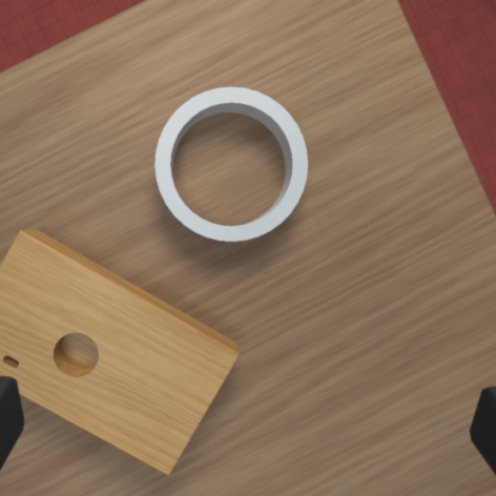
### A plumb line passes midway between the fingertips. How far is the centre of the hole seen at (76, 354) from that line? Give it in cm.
9.4

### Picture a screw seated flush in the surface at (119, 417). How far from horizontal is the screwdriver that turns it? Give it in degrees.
90

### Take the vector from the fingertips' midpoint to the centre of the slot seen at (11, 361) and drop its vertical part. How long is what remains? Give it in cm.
13.2

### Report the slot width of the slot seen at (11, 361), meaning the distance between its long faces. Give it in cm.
0.5

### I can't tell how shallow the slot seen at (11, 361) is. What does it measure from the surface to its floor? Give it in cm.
0.8

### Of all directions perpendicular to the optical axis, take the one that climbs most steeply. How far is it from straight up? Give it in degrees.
83

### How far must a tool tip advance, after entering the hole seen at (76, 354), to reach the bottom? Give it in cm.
1.7

